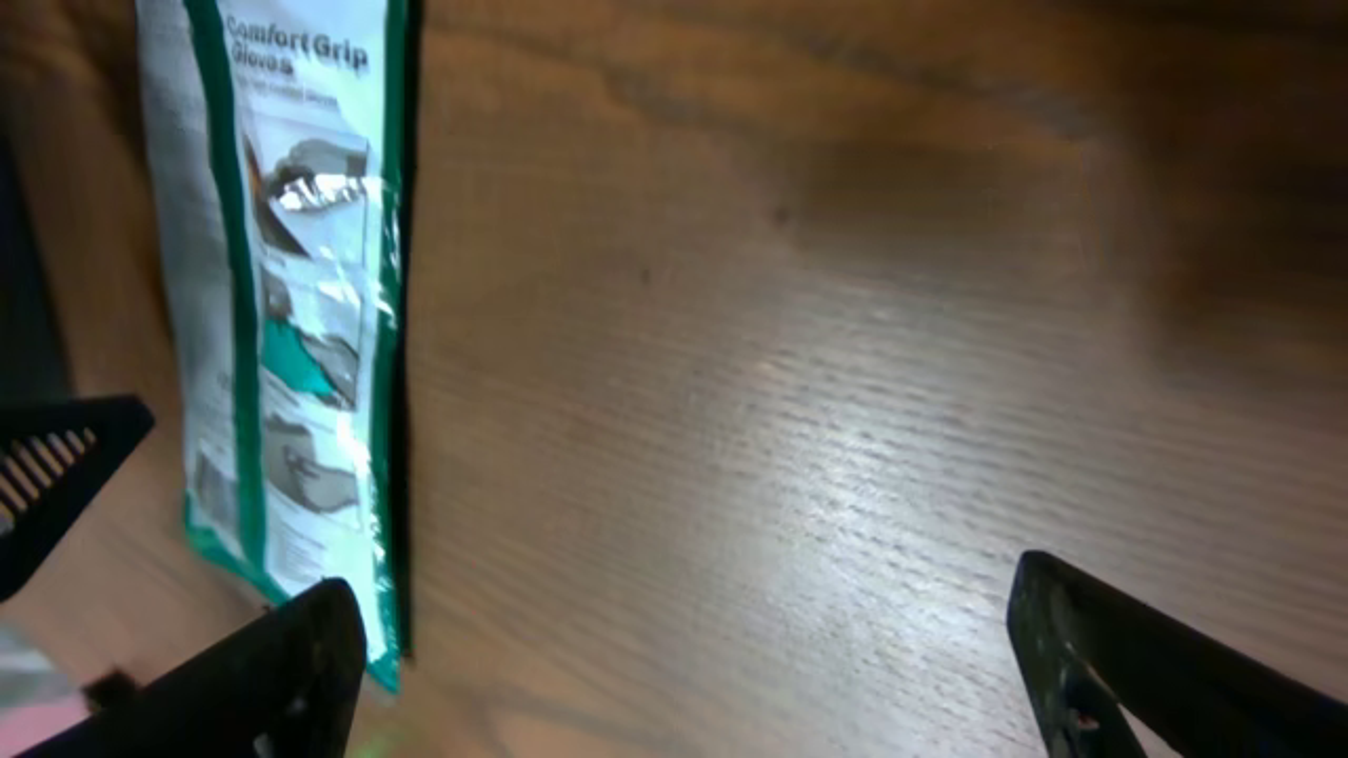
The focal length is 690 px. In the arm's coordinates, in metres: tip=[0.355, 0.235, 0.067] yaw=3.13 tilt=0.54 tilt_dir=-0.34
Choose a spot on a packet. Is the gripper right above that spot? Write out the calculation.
Packet: pixel (274, 74)
Going straight down, the gripper lands at: (833, 451)
Offset right in the picture ~ -0.158 m
Offset up in the picture ~ 0.091 m
Picture right, in the arm's axes = (cos(yaw), sin(yaw)) = (cos(3.13), sin(3.13)) = (-1.000, 0.012)
Picture up, in the arm's axes = (-sin(yaw), cos(yaw)) = (-0.012, -1.000)
Move = offset right * picture right + offset up * picture up = -0.158 * (-1.000, 0.012) + 0.091 * (-0.012, -1.000) = (0.157, -0.093) m
New position = tip + move = (0.355, 0.235) + (0.157, -0.093) = (0.512, 0.142) m
Distance to move = sqrt(0.157**2 + (-0.093)**2) = 0.182 m
Lined up (within 0.02 m)? 0.182 >= 0.02, so no
